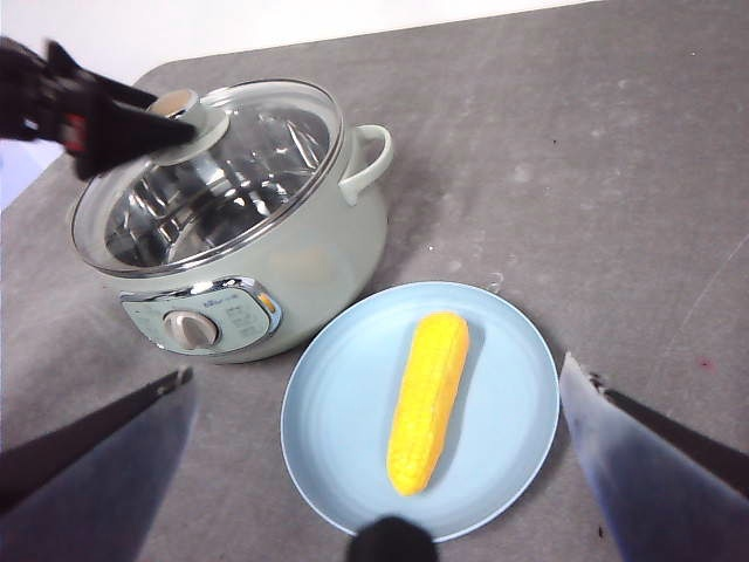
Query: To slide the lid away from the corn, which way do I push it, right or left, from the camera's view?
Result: left
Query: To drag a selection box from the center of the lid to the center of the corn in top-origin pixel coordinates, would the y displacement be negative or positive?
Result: positive
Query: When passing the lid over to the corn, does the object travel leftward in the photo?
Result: no
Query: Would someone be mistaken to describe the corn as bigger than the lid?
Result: yes
